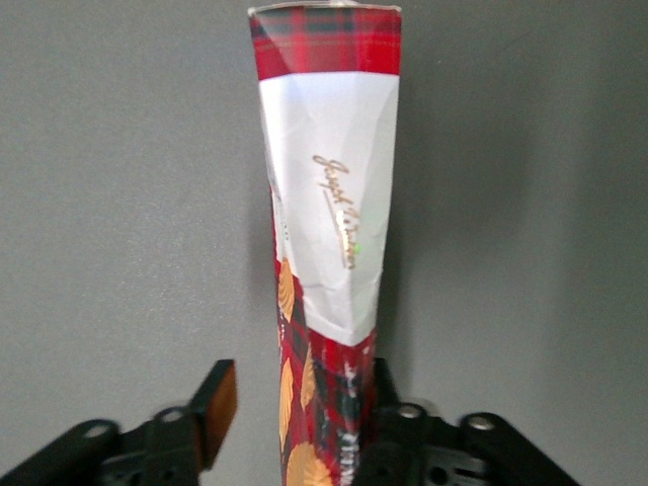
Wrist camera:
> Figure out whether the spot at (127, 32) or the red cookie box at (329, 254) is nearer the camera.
The red cookie box at (329, 254)
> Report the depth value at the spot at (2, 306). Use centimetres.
21.0 centimetres
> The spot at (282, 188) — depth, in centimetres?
11.4 centimetres
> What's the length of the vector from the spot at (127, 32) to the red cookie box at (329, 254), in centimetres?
16.3 centimetres
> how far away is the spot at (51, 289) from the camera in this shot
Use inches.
8.3 inches
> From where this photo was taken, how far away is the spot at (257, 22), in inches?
4.2 inches
